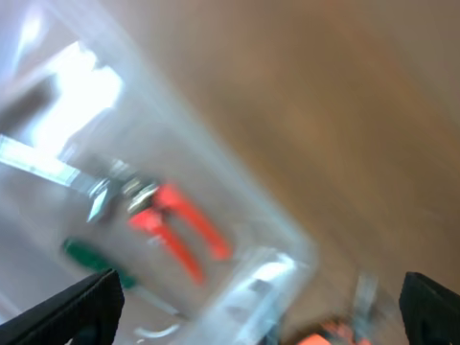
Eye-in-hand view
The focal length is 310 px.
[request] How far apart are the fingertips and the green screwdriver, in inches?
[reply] 11 inches.
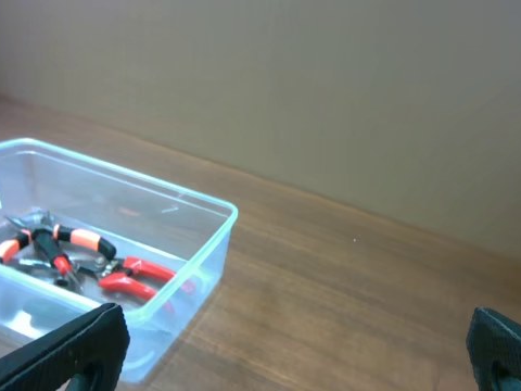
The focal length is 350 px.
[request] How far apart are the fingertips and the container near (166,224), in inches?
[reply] 15 inches.
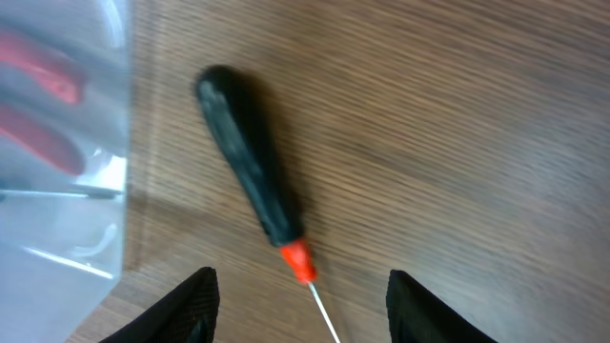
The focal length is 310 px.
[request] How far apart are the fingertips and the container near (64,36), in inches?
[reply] 6 inches.
